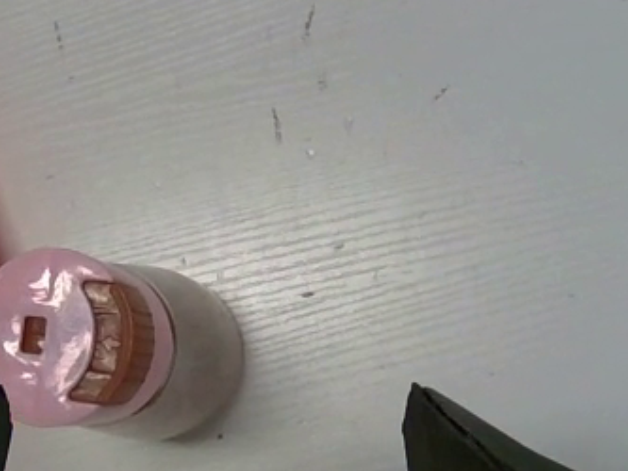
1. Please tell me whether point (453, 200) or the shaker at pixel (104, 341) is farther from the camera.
The more distant is point (453, 200).
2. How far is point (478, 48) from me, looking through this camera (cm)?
Approximately 29.9 cm.
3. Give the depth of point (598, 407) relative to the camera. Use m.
Its depth is about 0.267 m.
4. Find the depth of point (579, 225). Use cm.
Roughly 28.1 cm from the viewpoint.
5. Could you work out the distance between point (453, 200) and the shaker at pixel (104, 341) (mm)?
Straight line: 155 mm.
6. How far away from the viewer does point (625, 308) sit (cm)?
Somewhere near 27.3 cm.
